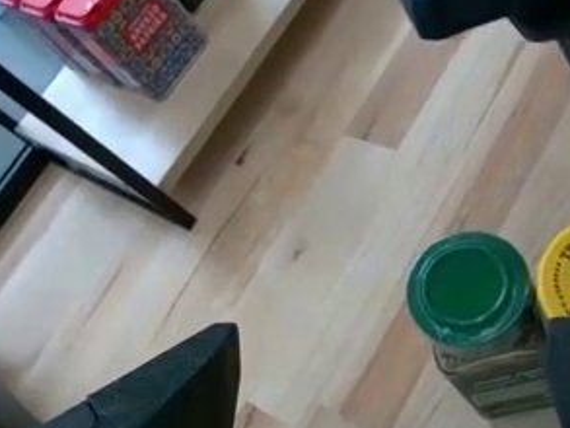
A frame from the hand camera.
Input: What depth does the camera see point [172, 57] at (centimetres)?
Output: 46.4 cm
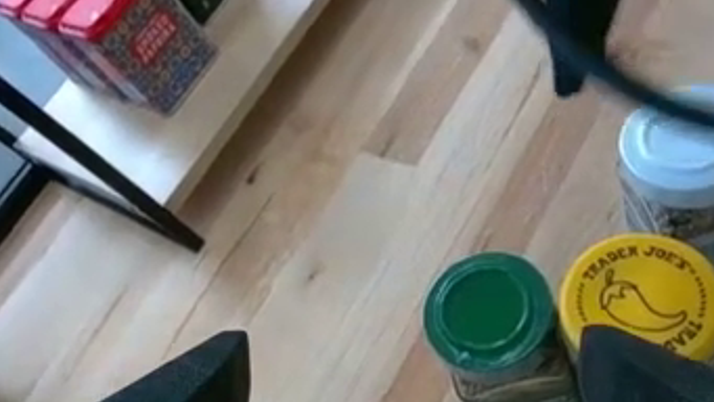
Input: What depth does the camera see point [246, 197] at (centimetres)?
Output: 46.4 cm
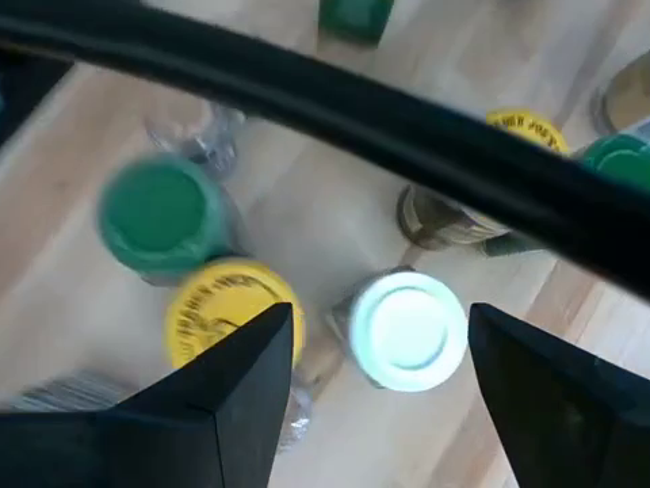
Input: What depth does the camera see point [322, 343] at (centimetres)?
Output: 26.7 cm
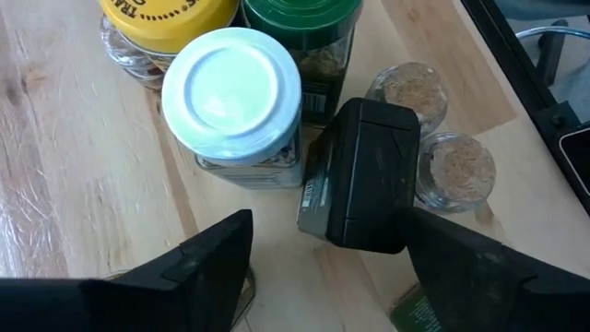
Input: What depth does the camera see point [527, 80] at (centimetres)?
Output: 20.1 cm
